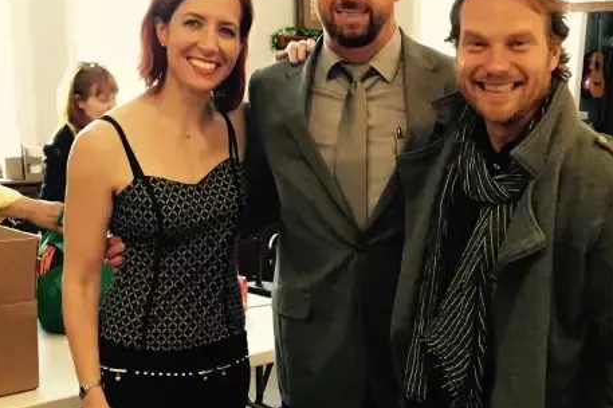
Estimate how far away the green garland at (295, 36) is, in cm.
595.7
